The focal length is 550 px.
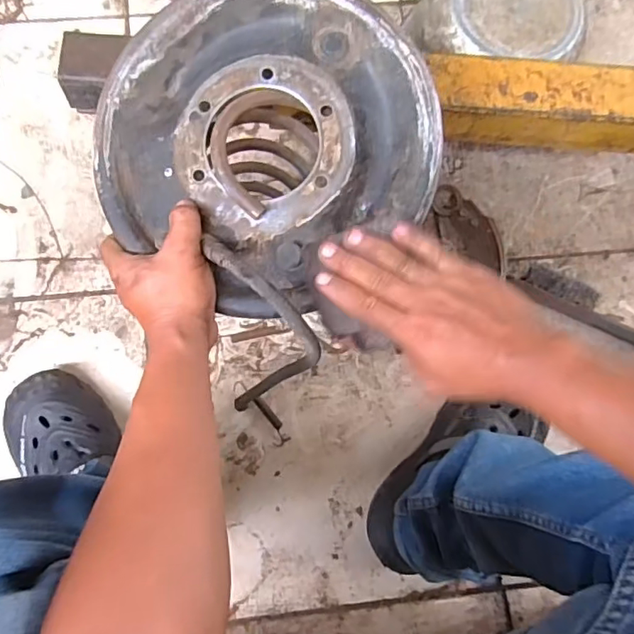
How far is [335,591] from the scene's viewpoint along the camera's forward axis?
670 mm

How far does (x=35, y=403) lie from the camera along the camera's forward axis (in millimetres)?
586

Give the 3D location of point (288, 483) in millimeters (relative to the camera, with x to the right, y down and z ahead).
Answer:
(-42, 202, 682)

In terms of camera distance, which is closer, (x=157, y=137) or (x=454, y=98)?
(x=157, y=137)

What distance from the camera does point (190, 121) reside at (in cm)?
42.9

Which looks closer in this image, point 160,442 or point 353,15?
point 160,442

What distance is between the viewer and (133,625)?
0.240 meters

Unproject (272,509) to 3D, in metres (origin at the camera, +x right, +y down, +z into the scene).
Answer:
(-0.061, 0.232, 0.674)

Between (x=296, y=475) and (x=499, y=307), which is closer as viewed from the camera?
(x=499, y=307)

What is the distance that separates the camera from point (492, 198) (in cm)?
79.3

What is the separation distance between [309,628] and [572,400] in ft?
1.552

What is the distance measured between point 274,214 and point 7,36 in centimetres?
57.4

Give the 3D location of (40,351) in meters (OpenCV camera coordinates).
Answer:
(-0.352, 0.043, 0.652)

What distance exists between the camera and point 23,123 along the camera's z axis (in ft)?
2.244

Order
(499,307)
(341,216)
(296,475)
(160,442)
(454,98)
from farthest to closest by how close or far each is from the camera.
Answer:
(296,475), (454,98), (341,216), (499,307), (160,442)

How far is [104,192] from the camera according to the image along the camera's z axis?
41.6cm

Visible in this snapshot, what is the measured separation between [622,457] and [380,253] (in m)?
0.191

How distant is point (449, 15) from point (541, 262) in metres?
0.345

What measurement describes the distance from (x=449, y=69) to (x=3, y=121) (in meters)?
0.573

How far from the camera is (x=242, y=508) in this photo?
2.186ft

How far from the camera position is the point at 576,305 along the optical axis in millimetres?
757

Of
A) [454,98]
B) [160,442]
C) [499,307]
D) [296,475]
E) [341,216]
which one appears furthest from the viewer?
[296,475]

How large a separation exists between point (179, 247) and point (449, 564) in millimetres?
425
